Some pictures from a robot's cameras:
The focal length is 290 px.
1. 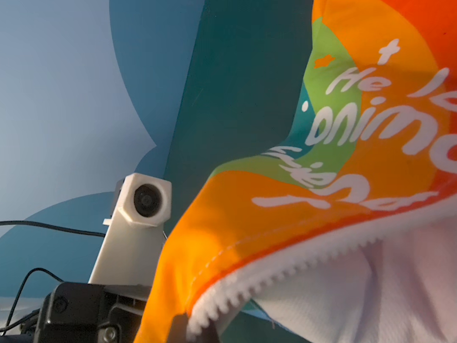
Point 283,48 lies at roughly 36.6 cm from the camera.
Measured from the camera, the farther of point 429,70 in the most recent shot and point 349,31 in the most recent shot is point 349,31 in the most recent shot.
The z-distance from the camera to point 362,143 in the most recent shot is 18.9 cm.
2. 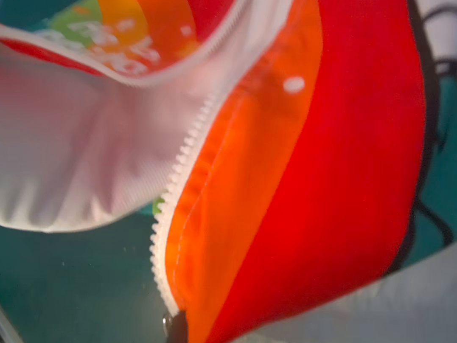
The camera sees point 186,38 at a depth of 21.0 cm.
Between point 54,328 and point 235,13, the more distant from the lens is point 54,328.
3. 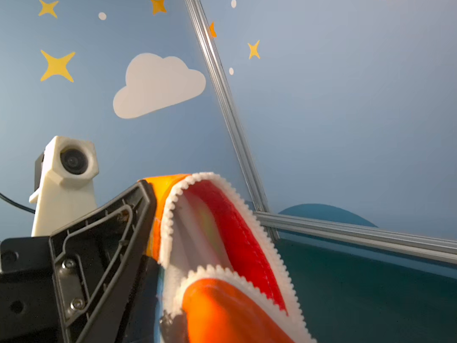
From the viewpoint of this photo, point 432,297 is 57.8 cm away.
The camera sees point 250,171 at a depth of 98.8 cm.
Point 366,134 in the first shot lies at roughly 19.1 cm from the camera.
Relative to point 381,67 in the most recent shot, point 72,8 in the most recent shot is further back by 12.7 cm.
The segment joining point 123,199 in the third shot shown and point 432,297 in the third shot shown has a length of 63.5 cm.
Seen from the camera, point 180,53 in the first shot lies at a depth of 67.7 cm.
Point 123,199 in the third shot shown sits 13.4 cm from the camera.
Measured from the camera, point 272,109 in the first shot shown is 36.6 cm away.
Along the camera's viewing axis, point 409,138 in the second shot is 13.6 cm out.
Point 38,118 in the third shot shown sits 65.2 cm from the camera.
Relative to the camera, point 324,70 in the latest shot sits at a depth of 66.6 cm.
